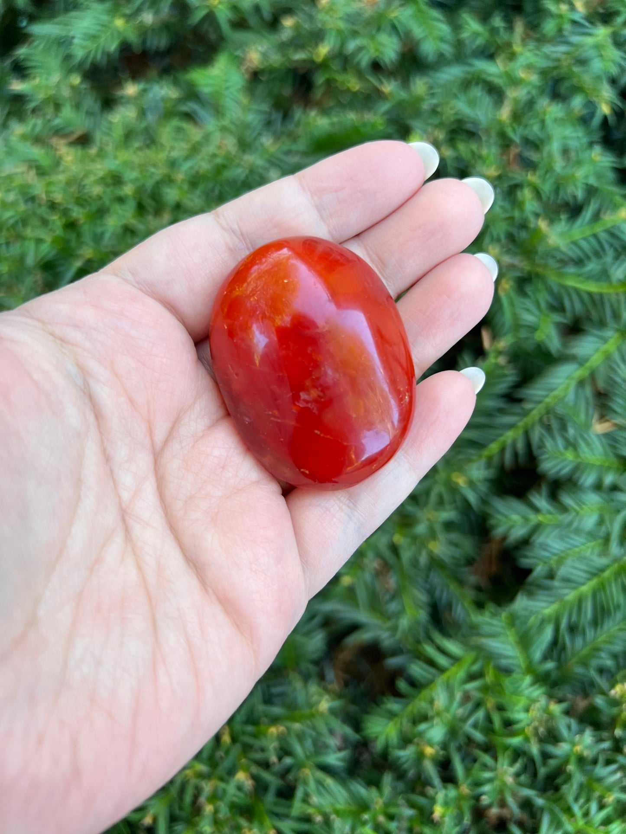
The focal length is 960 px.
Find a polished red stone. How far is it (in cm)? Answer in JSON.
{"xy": [312, 362], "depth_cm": 21.2}
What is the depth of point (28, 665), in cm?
19.3
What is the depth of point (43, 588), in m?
0.200
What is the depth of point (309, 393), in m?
0.213
